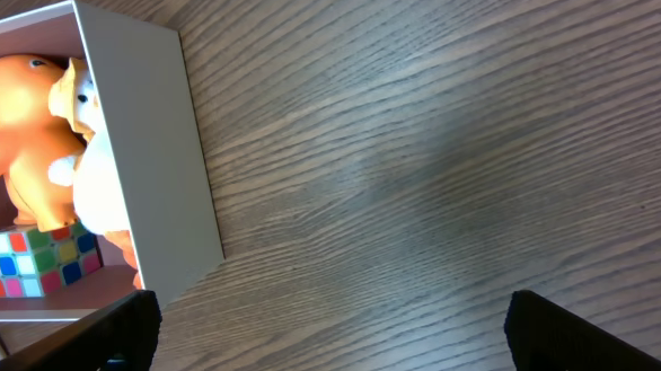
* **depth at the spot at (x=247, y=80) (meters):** 0.276
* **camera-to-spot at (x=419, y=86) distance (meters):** 0.248
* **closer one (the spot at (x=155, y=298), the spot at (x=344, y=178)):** spot at (x=155, y=298)
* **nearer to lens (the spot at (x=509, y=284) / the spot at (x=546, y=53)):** spot at (x=546, y=53)
